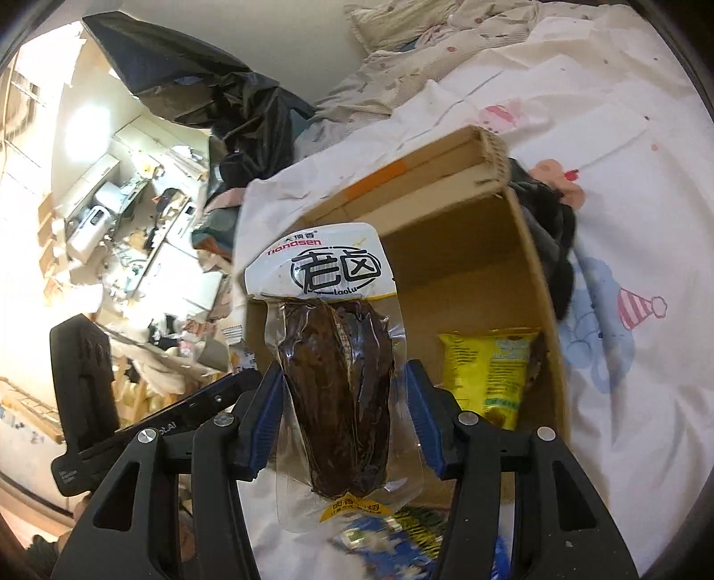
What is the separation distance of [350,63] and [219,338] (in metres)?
2.118

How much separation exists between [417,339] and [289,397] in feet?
0.587

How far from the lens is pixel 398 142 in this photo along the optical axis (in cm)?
54.1

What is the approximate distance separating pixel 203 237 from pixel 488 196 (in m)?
0.558

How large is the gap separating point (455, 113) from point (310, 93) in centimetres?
114.7

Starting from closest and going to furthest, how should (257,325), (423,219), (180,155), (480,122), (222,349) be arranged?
(423,219) → (257,325) → (480,122) → (222,349) → (180,155)

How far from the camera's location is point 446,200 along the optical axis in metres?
0.169

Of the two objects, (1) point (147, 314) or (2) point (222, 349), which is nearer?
(2) point (222, 349)

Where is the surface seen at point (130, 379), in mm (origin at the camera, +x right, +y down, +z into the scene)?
(-1762, 677, 1669)

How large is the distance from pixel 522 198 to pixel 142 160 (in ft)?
10.967

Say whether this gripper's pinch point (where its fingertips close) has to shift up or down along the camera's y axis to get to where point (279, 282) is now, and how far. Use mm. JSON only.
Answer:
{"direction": "up", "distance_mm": 43}

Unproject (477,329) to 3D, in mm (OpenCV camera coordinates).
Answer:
(117, 29, 225)

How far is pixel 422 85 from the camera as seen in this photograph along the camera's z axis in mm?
543

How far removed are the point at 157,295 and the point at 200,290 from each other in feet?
1.551

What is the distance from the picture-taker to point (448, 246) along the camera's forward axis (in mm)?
204

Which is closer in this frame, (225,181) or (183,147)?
(225,181)

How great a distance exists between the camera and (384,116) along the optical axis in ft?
2.157

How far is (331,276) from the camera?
11.4cm

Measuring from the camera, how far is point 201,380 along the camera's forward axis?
1.441 meters

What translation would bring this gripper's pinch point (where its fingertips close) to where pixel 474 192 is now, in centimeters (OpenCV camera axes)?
(8.0, -10.2, 2.3)

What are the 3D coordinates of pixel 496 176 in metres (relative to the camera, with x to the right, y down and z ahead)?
(0.099, -0.079, 0.149)

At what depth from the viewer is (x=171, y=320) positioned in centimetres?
206.3

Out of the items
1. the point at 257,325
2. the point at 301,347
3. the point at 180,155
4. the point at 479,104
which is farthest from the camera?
the point at 180,155

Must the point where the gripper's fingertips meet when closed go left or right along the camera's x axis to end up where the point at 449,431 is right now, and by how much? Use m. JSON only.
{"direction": "right", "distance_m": 0.030}

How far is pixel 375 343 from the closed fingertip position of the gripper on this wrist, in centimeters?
3.2

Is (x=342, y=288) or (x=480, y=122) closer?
(x=342, y=288)

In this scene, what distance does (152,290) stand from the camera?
2055 mm
